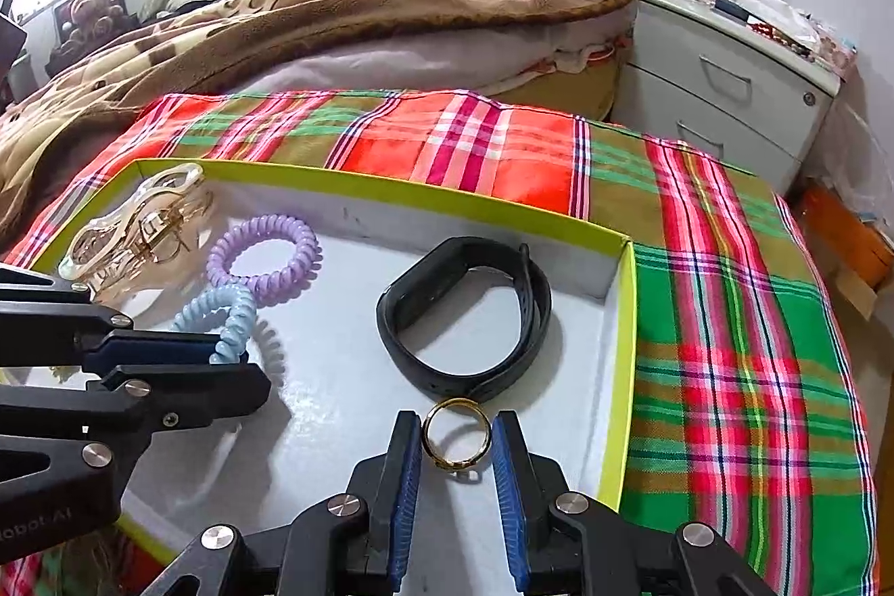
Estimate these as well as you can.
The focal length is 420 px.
Input: I need the width of the black wristband seen at (446, 265). (in mm) Return JSON.
Output: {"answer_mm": 62}
Input: Of the black wristband seen at (446, 265) and the brown blanket seen at (295, 11), which has the smaller depth? Return JSON.
Output: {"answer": "black wristband"}
